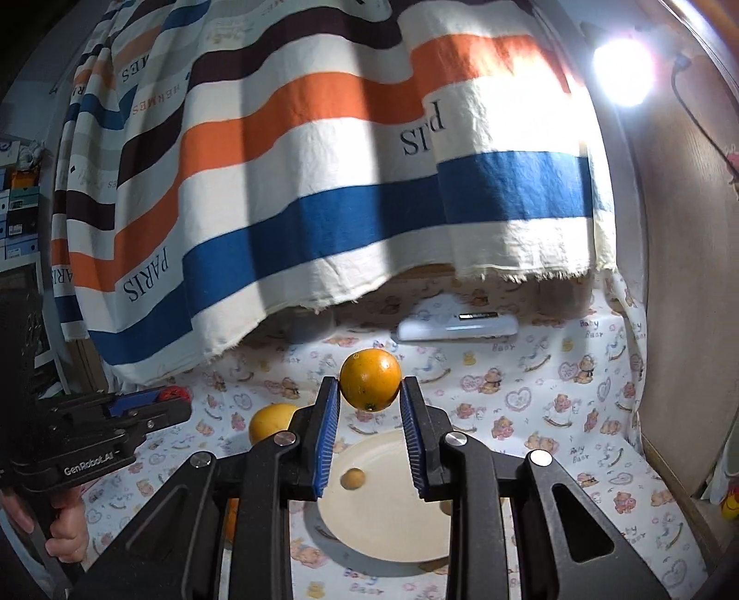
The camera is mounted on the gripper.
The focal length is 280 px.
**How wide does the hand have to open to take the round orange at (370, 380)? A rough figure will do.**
3 cm

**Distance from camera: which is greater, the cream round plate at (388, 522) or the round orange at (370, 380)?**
The cream round plate

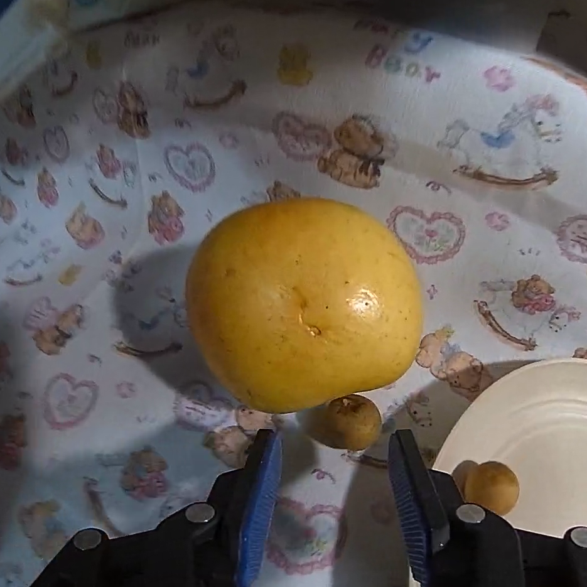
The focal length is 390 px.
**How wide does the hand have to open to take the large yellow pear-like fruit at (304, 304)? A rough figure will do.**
8 cm

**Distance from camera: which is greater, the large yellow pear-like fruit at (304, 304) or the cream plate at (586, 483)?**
The cream plate

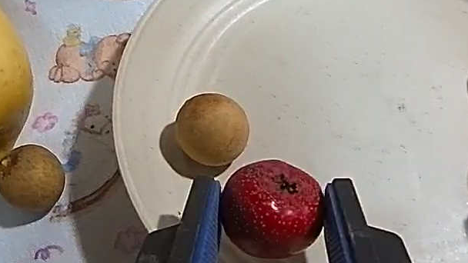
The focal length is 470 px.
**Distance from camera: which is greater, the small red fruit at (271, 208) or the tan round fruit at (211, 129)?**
The tan round fruit

